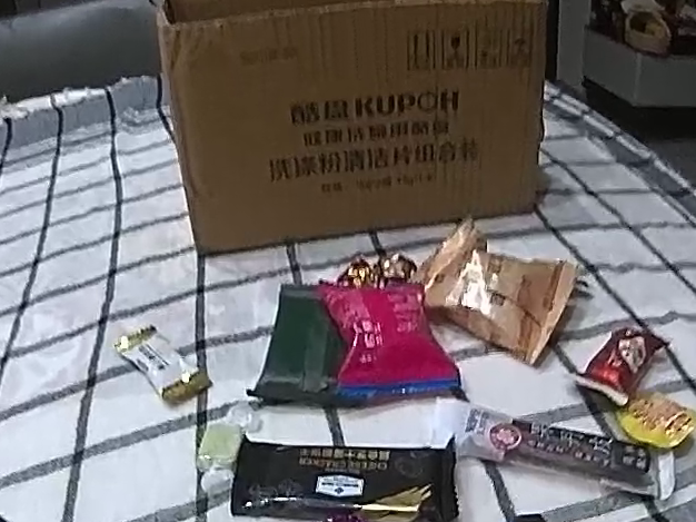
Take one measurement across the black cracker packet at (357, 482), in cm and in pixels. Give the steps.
Real size ≈ 8.9 cm
Edge pixels: (235, 479), (455, 486)
Size in the image = √((455 − 235)² + (486 − 479)²) = 220 px
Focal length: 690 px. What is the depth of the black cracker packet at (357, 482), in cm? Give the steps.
Distance = focal length × real size ÷ size in the image = 690 × 8.9 ÷ 220 = 27.9 cm
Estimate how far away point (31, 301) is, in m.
0.421
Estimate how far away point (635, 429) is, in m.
0.267
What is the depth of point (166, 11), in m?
0.399
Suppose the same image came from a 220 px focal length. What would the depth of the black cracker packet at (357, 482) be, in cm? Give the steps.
Distance = focal length × real size ÷ size in the image = 220 × 8.9 ÷ 220 = 8.9 cm
